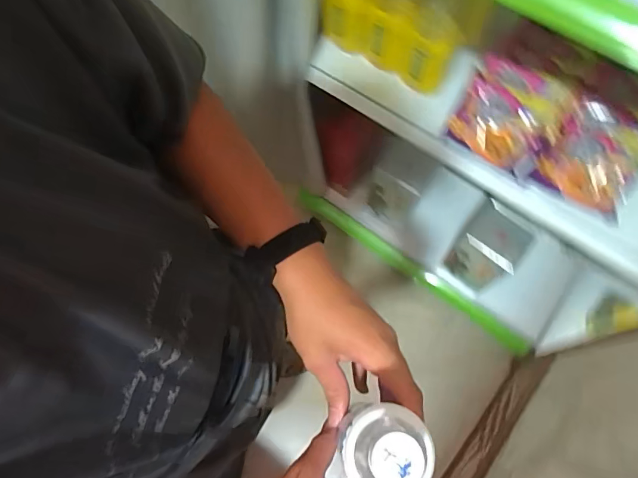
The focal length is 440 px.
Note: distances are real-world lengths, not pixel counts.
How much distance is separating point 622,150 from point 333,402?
710 mm

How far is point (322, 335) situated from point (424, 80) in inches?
27.43

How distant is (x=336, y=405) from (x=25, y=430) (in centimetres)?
22.7

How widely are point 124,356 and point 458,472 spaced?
3.794ft

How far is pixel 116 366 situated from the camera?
288 mm

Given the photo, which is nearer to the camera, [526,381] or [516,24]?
[516,24]

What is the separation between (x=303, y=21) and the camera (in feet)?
3.034

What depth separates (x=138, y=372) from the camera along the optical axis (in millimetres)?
309

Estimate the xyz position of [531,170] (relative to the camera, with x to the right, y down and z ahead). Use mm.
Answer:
(399, -129, 821)

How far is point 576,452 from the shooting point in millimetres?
781

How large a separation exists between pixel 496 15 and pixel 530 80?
0.133 meters

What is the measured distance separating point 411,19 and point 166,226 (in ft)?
2.294

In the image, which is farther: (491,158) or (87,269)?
(491,158)

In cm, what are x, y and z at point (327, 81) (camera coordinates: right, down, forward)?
(1.8, -34.8, 96.7)

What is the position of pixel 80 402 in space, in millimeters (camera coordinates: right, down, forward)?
(-144, 99, 265)

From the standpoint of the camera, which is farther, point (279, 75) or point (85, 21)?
point (279, 75)

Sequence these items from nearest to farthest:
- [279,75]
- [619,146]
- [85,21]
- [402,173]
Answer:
[85,21]
[619,146]
[279,75]
[402,173]

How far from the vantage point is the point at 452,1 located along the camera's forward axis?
2.671 feet

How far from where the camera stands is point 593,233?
2.682 feet

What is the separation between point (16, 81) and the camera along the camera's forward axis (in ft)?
0.657

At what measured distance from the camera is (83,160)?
23.5 cm

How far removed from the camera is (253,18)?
841 mm

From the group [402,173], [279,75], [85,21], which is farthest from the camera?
[402,173]
